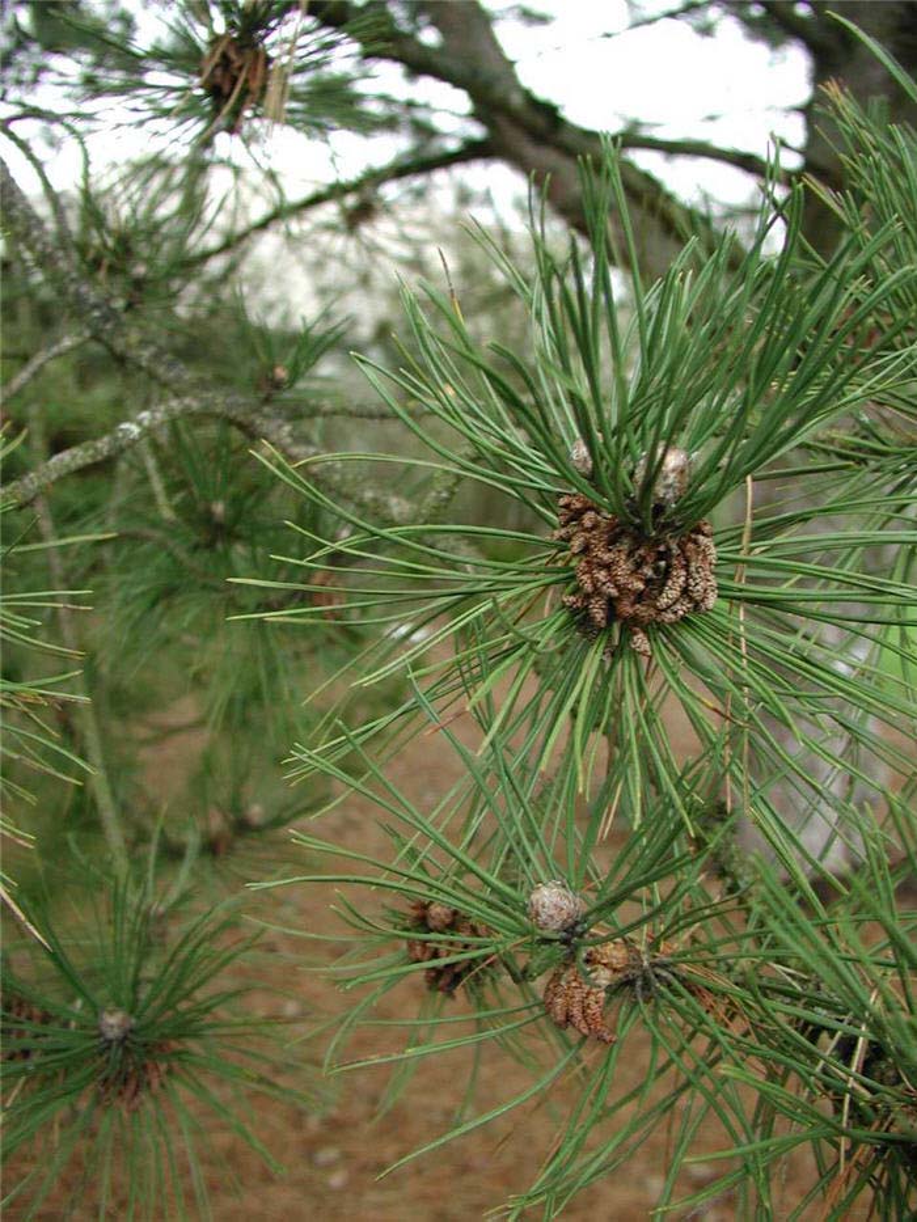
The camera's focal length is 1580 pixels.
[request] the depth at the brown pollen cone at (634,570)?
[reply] ~46.3 centimetres.
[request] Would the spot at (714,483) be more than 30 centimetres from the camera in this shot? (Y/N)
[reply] Y.
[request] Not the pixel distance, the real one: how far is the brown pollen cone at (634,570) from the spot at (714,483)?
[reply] ~3.5 centimetres.
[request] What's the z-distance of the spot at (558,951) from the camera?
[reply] ~46.7 centimetres.
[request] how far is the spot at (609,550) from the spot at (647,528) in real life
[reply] ~1.6 centimetres.
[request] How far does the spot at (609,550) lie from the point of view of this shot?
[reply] ~46.4 centimetres.
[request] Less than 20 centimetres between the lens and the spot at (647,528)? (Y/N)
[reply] N.
